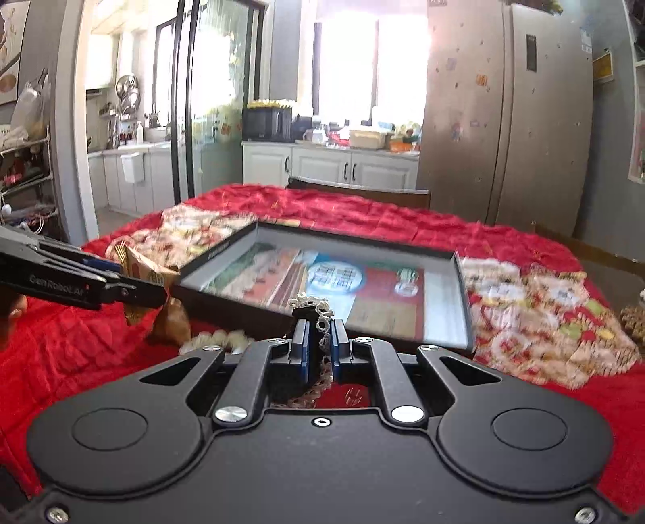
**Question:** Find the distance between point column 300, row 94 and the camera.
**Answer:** around 2.242 metres

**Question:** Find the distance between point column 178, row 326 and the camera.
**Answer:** around 0.260 metres

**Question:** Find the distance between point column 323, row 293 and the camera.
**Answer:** around 0.357 metres

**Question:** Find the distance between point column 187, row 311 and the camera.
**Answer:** around 0.306 metres

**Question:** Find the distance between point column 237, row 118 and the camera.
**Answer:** around 2.241 metres

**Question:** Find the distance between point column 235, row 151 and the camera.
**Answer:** around 2.332 metres

